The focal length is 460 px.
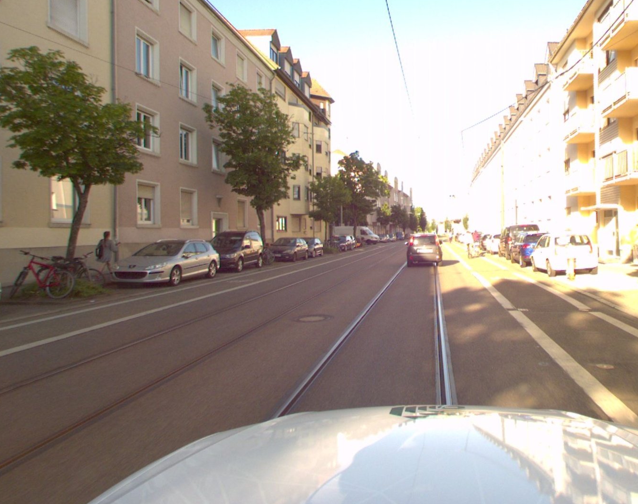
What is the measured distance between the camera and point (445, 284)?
41.9 feet

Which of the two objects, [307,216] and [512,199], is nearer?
[512,199]

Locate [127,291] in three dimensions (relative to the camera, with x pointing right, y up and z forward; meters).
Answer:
(-5.46, -1.11, 15.46)

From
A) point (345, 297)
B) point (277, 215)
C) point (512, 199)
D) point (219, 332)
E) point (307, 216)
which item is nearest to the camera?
point (219, 332)

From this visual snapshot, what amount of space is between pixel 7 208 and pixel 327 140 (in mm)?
37664

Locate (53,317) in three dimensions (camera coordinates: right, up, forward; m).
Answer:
(-5.13, -1.28, 10.81)

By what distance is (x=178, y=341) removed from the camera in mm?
7450

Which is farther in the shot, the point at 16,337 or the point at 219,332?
the point at 16,337

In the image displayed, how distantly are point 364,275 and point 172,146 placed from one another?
12322 mm

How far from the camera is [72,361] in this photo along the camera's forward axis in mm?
6679

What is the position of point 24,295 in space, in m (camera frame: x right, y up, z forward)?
(-6.99, -1.00, 13.35)

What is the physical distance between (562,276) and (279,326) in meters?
10.1

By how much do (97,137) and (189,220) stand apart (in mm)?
12828

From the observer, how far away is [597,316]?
7.36 meters

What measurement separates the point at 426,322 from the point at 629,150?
12.0 m

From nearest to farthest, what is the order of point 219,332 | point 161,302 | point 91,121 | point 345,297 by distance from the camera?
point 219,332 → point 345,297 → point 161,302 → point 91,121

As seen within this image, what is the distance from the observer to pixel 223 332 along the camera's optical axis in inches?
313

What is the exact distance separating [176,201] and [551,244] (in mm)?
17454

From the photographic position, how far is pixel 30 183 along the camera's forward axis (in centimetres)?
1626

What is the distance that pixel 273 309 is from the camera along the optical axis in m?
10.0

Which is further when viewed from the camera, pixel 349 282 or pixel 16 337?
pixel 349 282

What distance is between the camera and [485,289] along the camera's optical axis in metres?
11.2

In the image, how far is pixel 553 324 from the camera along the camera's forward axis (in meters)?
6.89
